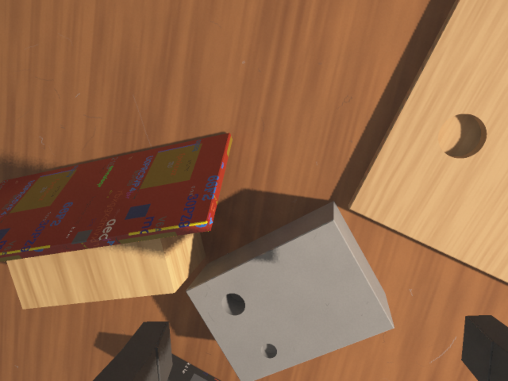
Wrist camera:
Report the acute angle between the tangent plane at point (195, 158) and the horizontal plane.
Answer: around 62°
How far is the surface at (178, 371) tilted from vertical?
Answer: around 0°
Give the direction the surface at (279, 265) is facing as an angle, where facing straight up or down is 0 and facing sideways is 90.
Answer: around 0°
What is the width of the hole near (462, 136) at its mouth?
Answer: around 0.9 in
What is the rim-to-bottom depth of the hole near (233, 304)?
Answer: around 0.6 in
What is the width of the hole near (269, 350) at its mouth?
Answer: around 0.4 in
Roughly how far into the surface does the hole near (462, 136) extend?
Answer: around 0.3 in
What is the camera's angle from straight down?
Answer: around 17°
